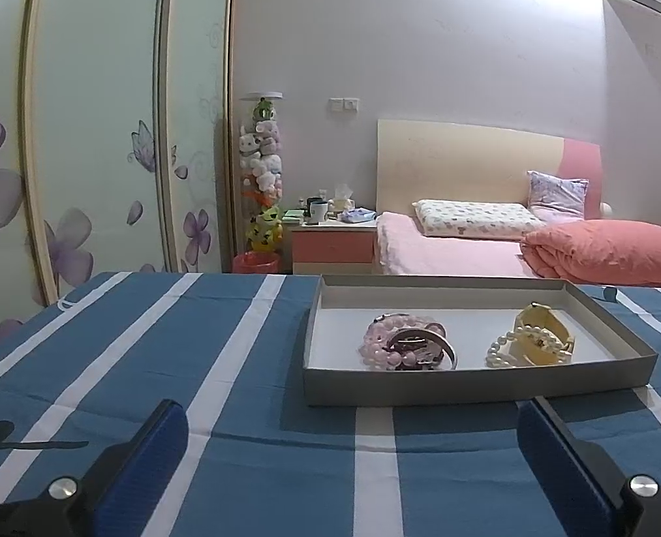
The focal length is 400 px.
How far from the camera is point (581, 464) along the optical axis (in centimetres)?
6.7

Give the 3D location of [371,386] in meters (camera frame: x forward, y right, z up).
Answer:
(0.286, 0.030, -0.087)

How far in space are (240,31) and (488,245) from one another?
1.888 metres

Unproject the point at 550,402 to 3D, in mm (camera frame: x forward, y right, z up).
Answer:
(282, 181, -109)

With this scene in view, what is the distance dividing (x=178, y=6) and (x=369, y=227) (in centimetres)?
145.4

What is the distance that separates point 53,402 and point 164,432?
0.283 meters

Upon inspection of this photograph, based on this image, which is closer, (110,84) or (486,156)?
(110,84)

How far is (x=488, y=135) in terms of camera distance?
215.5cm

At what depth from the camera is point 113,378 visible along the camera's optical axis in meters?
0.323

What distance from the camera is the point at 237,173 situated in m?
2.299

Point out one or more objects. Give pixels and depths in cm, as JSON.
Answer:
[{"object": "striped table", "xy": [251, 520], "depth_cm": 19.3}]

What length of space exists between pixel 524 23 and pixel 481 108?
692mm

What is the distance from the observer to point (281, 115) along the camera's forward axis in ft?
7.391

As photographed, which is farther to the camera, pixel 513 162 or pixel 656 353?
pixel 513 162

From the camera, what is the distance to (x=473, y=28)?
6.603 feet

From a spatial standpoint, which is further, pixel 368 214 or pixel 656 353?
pixel 368 214

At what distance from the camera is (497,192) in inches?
87.56

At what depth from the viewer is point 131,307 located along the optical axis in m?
0.472
